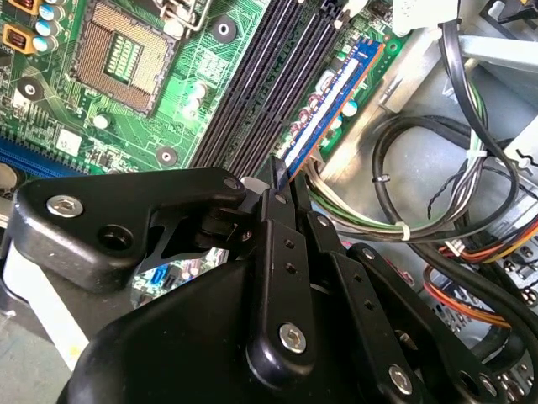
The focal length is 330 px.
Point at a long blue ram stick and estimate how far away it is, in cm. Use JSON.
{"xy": [366, 50], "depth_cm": 14.0}
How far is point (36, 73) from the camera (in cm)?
17.0
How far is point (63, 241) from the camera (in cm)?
6.4
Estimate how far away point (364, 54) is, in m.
0.140
